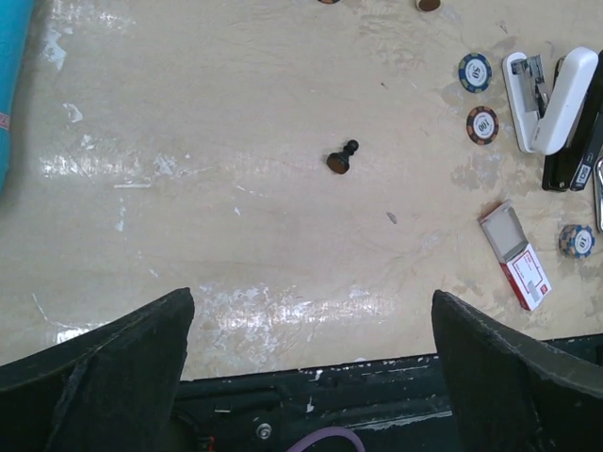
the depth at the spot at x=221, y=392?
It's roughly 35.0 centimeters from the lens.

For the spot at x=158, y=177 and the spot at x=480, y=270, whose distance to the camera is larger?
The spot at x=480, y=270.

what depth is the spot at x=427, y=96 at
I'd say 38.8 centimeters.

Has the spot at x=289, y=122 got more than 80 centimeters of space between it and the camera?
no

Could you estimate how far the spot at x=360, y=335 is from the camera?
Roughly 38.6 centimeters from the viewpoint.

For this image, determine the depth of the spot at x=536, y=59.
Looks like 39.3 centimeters.

